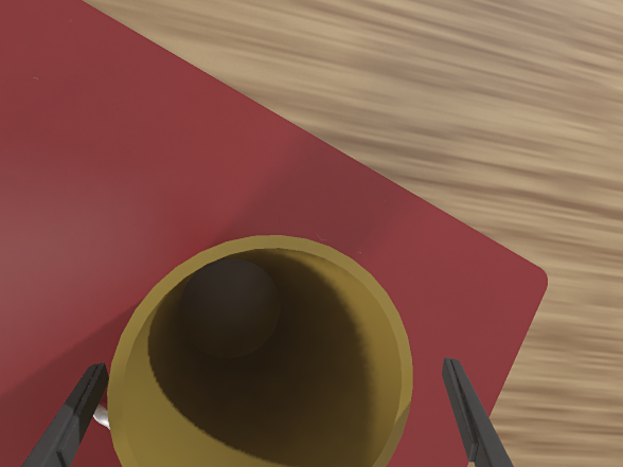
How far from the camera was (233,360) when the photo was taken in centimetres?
22.2

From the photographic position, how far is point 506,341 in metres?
0.262

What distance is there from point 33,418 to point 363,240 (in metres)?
0.159

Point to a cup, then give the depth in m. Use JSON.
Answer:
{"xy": [261, 379], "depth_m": 0.198}

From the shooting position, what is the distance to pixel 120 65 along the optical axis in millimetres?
214

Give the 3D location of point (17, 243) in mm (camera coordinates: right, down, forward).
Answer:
(-119, 4, 206)

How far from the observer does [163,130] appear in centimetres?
21.9

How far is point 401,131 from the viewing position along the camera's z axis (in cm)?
24.5

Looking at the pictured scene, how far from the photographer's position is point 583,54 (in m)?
0.269

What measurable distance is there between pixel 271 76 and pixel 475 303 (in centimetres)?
14.8

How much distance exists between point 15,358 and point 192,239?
0.084 m

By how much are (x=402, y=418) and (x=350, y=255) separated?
11.9cm

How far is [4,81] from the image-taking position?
20.3 cm

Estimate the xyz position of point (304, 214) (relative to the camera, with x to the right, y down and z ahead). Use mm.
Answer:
(-3, -9, 235)

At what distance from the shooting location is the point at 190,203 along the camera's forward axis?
222 mm
